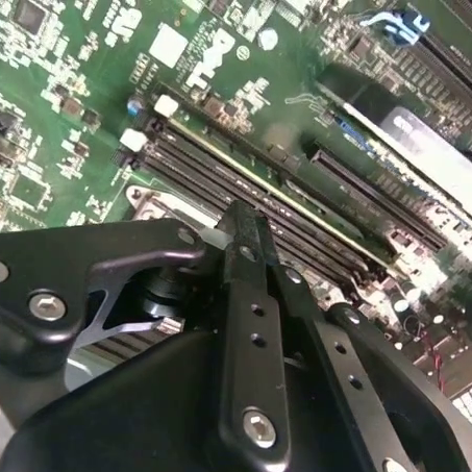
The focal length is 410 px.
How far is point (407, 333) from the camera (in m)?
0.247
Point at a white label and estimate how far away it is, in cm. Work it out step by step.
Location: (223, 41)
Endpoints: (196, 86), (228, 33)
Apparent span = √((228 - 196)² + (86 - 33)²) = 62 px
Real span ≈ 2.5 cm
Depth = focal length · real span / apparent span = 410 · 2.5 / 62 = 16.5 cm
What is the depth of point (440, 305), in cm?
24.9
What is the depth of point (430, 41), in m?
0.172
